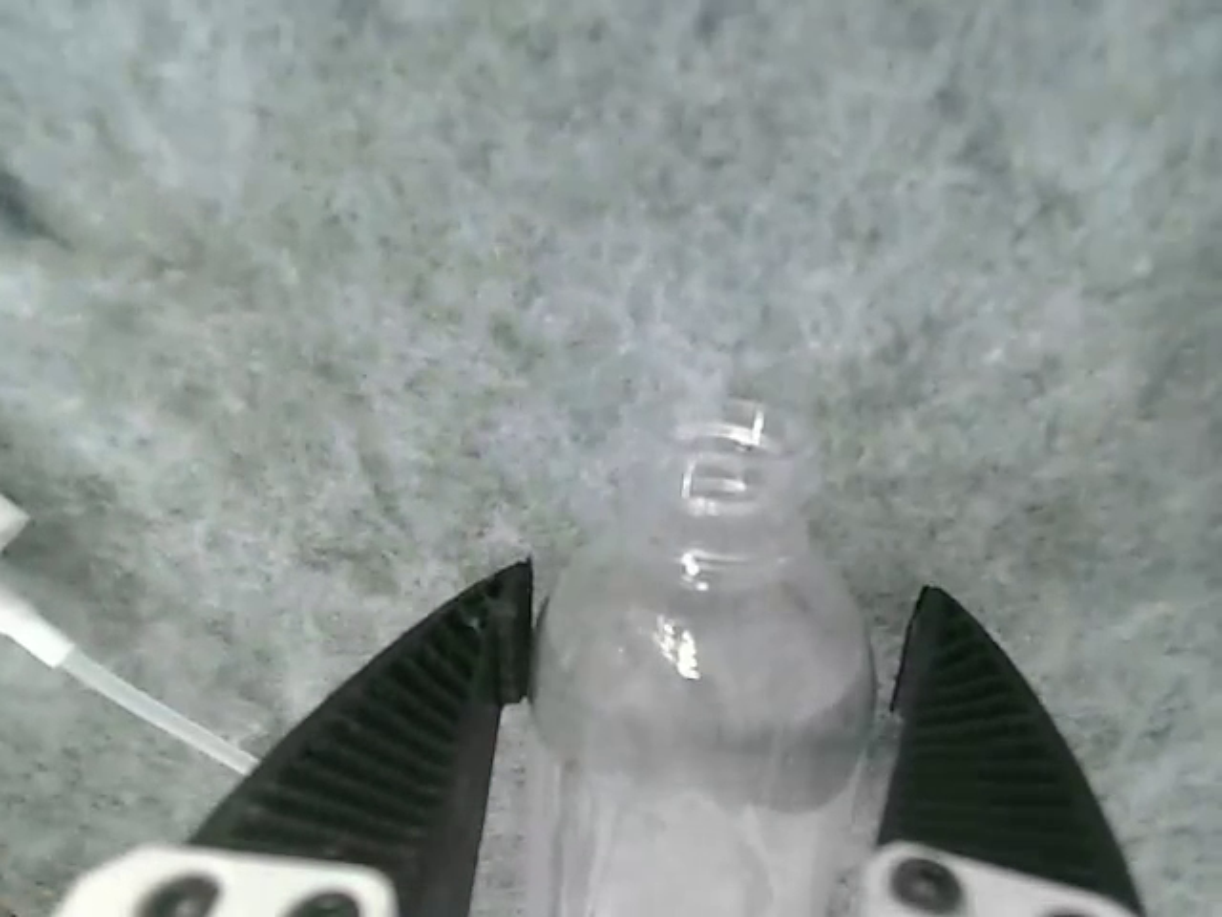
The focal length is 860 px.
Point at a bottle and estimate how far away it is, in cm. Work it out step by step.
Position in the image: (701, 686)
Edges: (535, 657), (871, 662)
Span in pixels = sqrt((871 - 535)**2 + (662 - 657)**2) = 336 px
Physical span ~ 4.7 cm
Depth = focal length * physical span / span in pixels = 860 * 4.7 / 336 = 12.0 cm
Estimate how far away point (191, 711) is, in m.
0.141
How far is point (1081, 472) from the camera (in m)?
0.118
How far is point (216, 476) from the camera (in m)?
0.123
